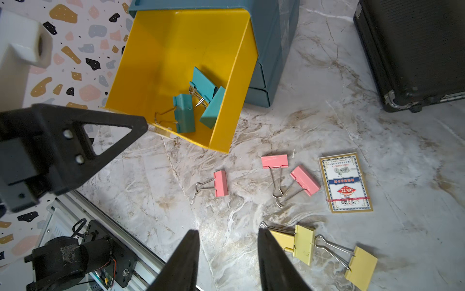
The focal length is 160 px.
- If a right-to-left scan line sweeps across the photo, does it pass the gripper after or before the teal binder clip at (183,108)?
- Before
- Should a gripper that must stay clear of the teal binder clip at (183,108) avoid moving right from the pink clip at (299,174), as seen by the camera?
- No
